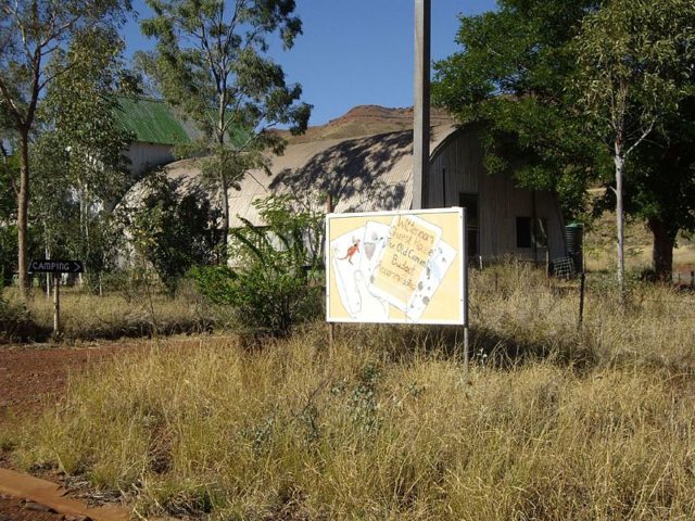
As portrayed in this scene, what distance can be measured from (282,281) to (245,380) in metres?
2.60

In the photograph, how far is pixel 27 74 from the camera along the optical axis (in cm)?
1789

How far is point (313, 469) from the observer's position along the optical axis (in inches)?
202

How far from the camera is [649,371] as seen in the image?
7.81 metres

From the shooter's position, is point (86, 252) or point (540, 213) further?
point (540, 213)

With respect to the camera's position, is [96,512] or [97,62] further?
[97,62]

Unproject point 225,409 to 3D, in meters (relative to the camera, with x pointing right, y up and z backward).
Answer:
(-1.02, -1.25, -6.41)

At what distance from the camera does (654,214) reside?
2150 centimetres

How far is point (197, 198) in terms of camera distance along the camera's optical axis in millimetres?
26375

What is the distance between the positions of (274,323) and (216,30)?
655 inches

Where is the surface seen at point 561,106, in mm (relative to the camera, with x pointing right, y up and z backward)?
(6243, 4473, -22344)

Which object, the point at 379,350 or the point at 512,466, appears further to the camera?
the point at 379,350

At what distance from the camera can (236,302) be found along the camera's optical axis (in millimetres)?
9758

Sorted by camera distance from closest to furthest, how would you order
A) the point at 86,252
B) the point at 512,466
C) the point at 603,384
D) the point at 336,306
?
the point at 512,466
the point at 603,384
the point at 336,306
the point at 86,252

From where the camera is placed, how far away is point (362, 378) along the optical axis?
7.50 meters

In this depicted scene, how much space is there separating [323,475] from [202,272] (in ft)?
17.7

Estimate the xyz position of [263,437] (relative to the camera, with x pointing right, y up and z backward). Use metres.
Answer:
(-0.62, -1.30, -5.64)

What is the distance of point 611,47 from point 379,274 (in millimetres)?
8193

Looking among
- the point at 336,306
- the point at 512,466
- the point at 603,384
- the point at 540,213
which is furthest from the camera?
the point at 540,213

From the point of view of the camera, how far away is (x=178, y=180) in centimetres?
2939

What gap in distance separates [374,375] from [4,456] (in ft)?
10.8

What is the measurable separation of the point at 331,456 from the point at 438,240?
2.95 m

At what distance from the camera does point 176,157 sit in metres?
25.6
